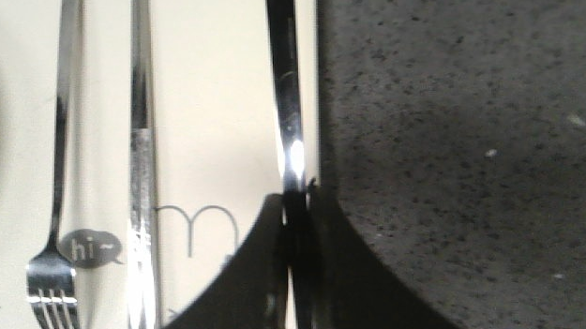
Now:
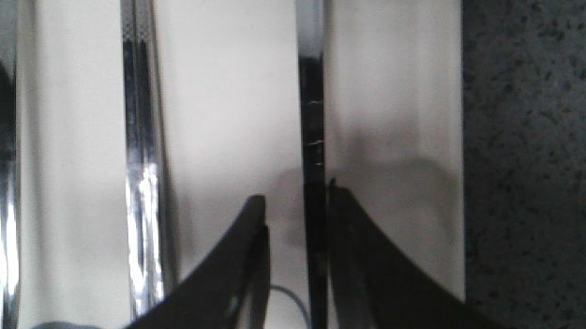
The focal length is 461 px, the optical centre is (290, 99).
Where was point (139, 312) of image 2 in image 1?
[133, 221]
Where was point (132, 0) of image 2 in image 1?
[139, 35]
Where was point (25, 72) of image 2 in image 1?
[74, 77]
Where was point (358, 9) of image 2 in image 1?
[268, 41]
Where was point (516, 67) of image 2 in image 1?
[357, 75]
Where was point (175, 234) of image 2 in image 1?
[158, 174]
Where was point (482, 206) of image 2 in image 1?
[337, 157]
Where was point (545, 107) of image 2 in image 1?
[374, 99]
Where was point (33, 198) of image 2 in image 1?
[74, 152]
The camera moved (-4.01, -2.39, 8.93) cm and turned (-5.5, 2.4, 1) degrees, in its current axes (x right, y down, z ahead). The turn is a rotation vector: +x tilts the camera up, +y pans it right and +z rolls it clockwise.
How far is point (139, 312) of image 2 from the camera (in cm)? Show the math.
In image 1: (133, 221)
Lens distortion: small
With the camera's turn undone = (133, 221) rotated by (5.5, -2.4, -1) degrees = (116, 179)
Disparity in y = 179 - 312 = -133 px
Pixels from centre = 179 - 99 = 80 px
Depth = (focal length × move down - pixels from centre × move ahead) / disparity = (461 × (-2.39) - 80 × 8.93) / (-133) = (-1101.79 - 714.4) / (-133) = -1816.19 / (-133) = 13.7 cm
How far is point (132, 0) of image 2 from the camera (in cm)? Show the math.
In image 1: (139, 35)
Lens distortion: small
With the camera's turn undone = (139, 35) rotated by (5.5, -2.4, -1) degrees = (113, -9)
Disparity in x = 113 - 132 = -19 px
Pixels from centre = 113 - 290 = -177 px
Depth = (focal length × move right - pixels from centre × move ahead) / disparity = (461 × (-4.01) - (-177) × 8.93) / (-19) = (-1848.61 - (-1580.61)) / (-19) = -268 / (-19) = 14.1 cm
